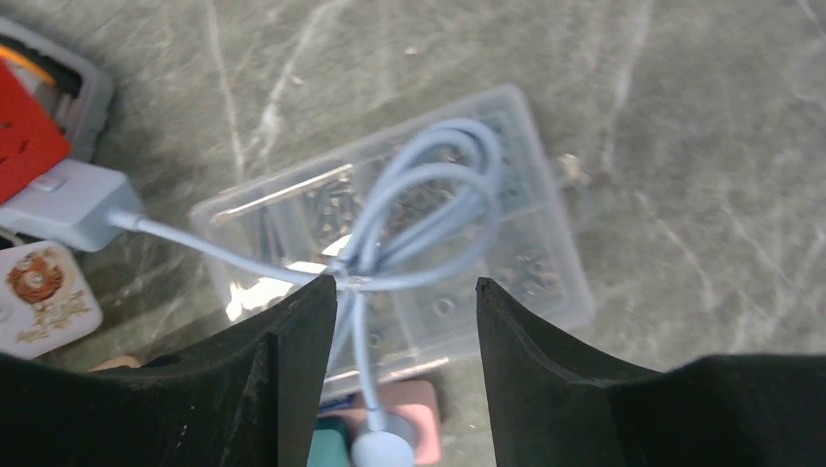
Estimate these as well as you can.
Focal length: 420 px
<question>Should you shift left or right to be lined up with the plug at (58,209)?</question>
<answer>left</answer>
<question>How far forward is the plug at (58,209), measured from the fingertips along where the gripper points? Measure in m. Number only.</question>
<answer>0.074</answer>
